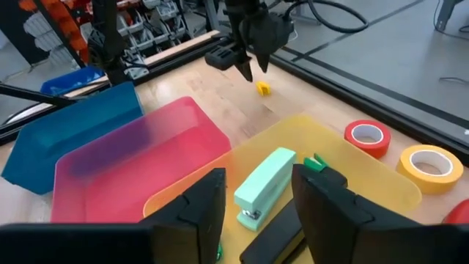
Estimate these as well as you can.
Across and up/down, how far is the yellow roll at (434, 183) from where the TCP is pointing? Right: 21.9 cm; down: 9.4 cm.
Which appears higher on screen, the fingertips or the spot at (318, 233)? The fingertips.
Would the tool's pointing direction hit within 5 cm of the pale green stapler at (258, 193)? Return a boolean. False
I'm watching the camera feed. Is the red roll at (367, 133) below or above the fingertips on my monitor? Above.
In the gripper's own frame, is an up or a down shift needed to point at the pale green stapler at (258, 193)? Down.
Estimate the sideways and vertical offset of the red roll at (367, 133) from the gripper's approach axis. Right: 18.8 cm; down: 6.9 cm.
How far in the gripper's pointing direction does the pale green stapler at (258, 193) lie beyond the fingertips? About 13.6 cm.
